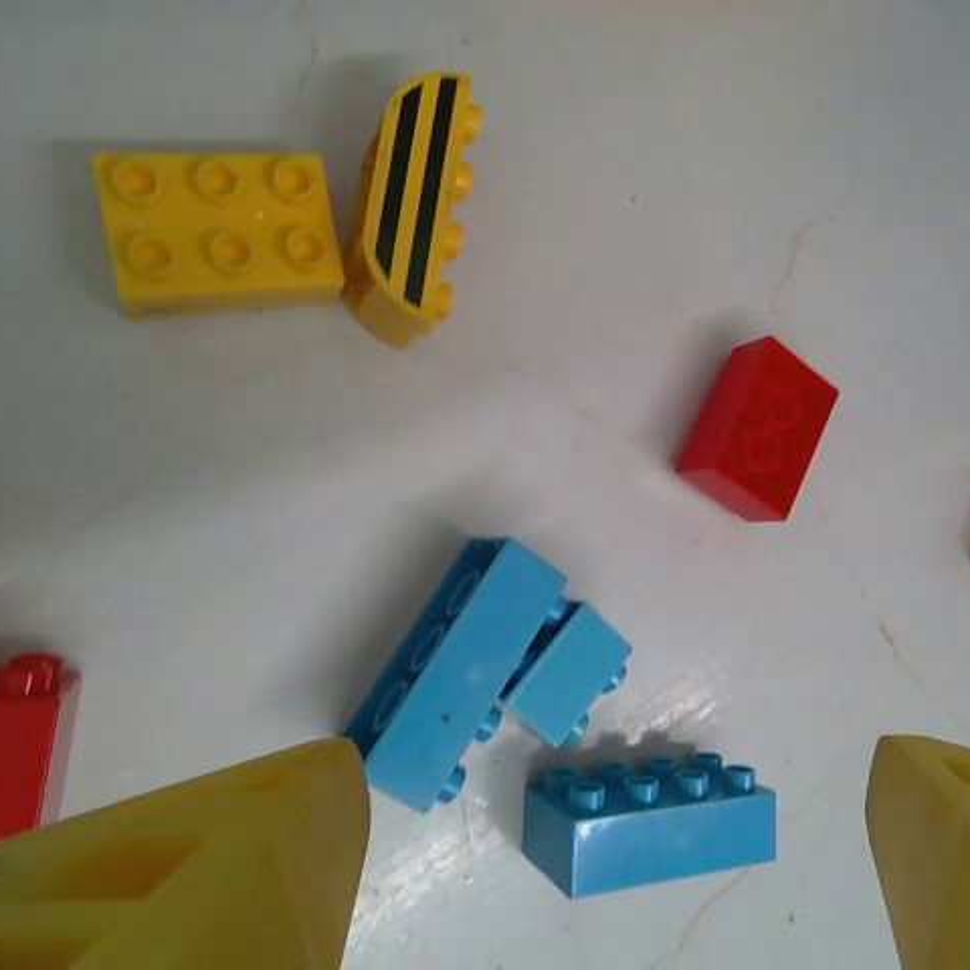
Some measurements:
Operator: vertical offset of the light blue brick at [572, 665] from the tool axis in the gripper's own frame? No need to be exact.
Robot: down: 0.05 meters
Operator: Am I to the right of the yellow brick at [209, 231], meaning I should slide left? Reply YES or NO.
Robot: YES
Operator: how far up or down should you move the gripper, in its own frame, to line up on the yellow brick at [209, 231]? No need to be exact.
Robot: up: 0.05 meters
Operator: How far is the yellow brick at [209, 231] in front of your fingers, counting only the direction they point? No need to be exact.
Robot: 0.11 meters
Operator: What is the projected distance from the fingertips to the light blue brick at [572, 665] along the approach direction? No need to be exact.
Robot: 0.09 meters
